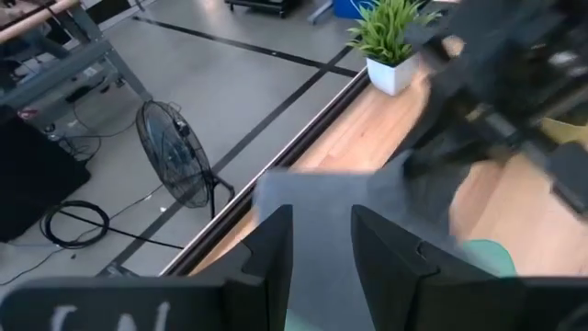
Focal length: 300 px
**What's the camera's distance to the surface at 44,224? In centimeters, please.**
159.8 centimetres.

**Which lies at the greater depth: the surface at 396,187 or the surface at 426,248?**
The surface at 396,187.

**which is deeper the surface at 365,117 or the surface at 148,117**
The surface at 148,117.

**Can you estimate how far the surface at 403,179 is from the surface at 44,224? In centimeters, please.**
201.7 centimetres.

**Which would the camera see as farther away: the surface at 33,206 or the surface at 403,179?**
The surface at 33,206.

